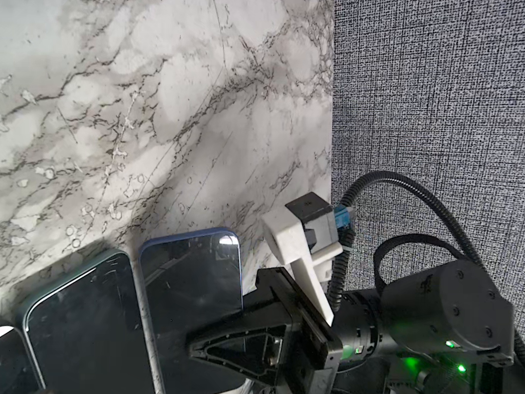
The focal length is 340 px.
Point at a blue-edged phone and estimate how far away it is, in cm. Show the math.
Location: (189, 264)
Edges: (150, 324), (241, 308)
Apparent span = √((241 - 150)² + (324 - 308)²) = 92 px
True span ≈ 6.9 cm
Depth = focal length × true span / apparent span = 340 × 6.9 / 92 = 25.5 cm
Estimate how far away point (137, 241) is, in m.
0.236
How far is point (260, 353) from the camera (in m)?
0.270
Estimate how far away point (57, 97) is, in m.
0.175
